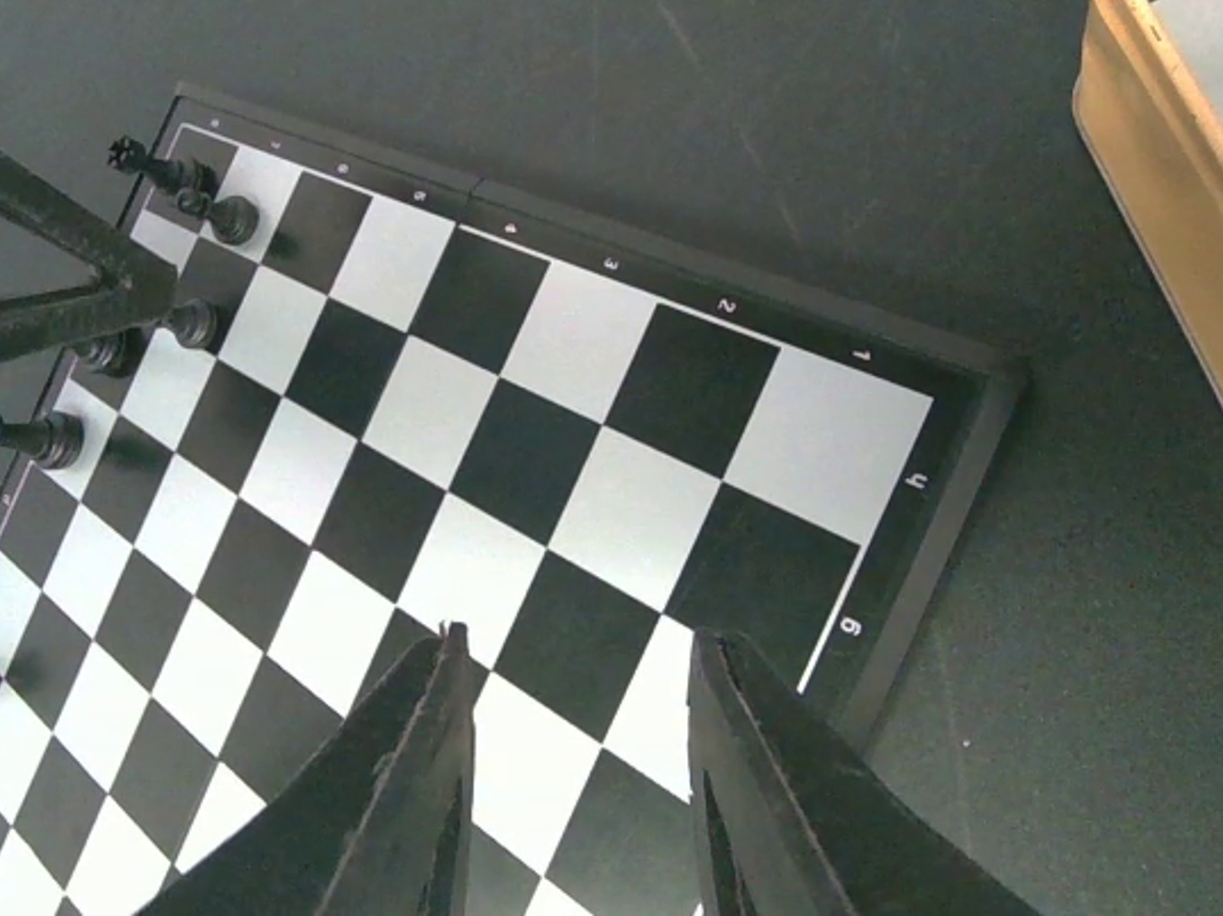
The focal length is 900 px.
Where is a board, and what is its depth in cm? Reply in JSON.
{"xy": [550, 427], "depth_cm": 21.4}
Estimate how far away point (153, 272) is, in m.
0.246
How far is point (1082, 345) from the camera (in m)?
0.180
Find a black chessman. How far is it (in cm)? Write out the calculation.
Location: (185, 181)
Endpoints: (120, 139), (254, 231)
Size in pixels = √((254 - 120)² + (231 - 139)²) = 163 px
True size ≈ 4.9 cm
Distance from the camera = focal length · true size / size in pixels = 900 · 4.9 / 163 = 27.1 cm
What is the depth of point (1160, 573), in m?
0.166
